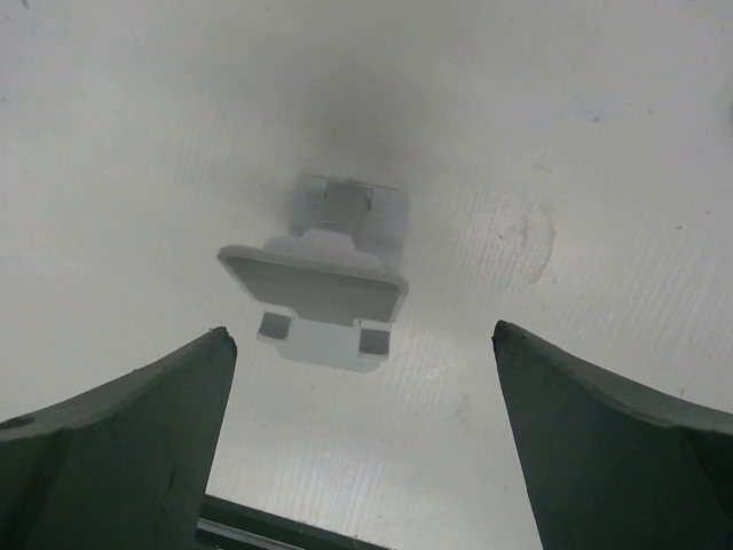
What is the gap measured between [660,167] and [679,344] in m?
0.106

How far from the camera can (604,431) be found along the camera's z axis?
3.18 inches

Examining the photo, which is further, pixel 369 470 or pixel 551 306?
pixel 369 470

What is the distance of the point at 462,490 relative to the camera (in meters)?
0.296

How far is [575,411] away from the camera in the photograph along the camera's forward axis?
0.301ft

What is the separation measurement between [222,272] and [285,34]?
0.138 meters

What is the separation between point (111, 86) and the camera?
25.0cm

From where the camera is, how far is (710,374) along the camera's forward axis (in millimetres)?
268

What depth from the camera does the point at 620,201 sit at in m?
0.248

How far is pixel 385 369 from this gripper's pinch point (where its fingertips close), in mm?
136

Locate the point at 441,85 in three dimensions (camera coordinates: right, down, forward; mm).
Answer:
(40, -106, 240)

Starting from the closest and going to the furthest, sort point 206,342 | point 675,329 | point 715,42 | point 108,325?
1. point 206,342
2. point 715,42
3. point 675,329
4. point 108,325

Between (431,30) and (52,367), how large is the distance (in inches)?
12.35

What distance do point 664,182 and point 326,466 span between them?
0.267 m

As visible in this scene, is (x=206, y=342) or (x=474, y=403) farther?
(x=474, y=403)

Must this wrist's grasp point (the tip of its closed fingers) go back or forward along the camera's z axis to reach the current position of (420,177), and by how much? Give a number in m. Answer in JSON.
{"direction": "forward", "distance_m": 0.102}

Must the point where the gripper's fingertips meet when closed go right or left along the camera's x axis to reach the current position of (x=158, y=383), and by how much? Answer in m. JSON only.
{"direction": "left", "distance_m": 0.044}

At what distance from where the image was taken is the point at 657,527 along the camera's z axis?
0.069 m

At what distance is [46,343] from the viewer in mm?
290

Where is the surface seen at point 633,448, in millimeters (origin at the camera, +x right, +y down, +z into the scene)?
(43, 27, 72)

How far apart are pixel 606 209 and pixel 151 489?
0.253m

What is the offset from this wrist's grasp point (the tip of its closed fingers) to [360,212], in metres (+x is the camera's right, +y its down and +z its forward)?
(-0.003, -0.054, 0.088)

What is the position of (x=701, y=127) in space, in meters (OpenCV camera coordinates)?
(0.179, -0.082, 0.237)

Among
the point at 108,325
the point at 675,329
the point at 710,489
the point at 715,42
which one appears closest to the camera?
the point at 710,489

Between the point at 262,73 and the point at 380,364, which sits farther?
the point at 380,364

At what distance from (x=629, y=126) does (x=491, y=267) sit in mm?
105

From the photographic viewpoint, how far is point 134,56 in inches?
9.69
